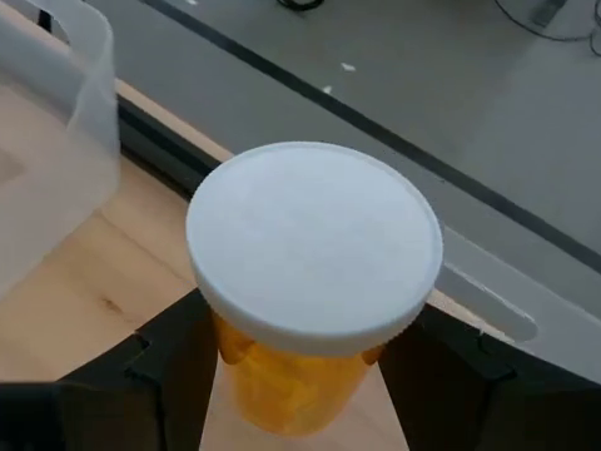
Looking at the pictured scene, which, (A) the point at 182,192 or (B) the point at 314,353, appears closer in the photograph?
(B) the point at 314,353

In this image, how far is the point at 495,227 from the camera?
1.407 m

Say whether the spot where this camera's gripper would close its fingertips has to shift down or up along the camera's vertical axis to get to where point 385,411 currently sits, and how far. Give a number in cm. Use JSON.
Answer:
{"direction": "down", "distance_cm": 5.9}

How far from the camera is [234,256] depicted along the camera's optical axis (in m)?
0.066

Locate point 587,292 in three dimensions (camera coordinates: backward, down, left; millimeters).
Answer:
(-1350, 211, -894)

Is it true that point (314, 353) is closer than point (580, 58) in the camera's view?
Yes

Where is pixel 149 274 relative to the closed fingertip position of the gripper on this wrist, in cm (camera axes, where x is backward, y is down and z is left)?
(-7.5, 0.4, 7.1)

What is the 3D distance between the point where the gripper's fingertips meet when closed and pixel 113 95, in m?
0.118

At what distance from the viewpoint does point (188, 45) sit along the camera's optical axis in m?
1.573

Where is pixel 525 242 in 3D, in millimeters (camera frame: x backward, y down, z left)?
(-1402, 56, -733)

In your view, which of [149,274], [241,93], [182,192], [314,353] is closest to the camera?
[314,353]

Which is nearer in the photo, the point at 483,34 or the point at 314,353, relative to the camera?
the point at 314,353

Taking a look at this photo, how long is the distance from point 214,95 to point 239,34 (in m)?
0.368

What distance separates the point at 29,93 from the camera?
0.222m

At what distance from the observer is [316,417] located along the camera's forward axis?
10.0 centimetres

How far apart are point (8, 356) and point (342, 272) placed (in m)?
0.162

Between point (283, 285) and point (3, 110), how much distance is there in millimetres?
236

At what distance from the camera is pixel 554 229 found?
1.457 m

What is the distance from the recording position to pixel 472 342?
0.241 ft

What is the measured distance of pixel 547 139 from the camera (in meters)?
1.676

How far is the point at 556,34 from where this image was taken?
2.095 m

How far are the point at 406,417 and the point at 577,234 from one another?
163.5cm

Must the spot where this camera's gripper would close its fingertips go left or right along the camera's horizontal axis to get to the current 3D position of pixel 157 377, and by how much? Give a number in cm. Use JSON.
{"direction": "left", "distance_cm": 2.1}

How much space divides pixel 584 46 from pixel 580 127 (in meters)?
0.615

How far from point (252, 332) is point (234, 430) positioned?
118mm

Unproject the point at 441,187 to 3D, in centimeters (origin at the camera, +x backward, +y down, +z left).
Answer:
(-145.1, -13.1, -48.0)

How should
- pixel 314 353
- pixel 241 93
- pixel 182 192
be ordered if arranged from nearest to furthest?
pixel 314 353, pixel 182 192, pixel 241 93
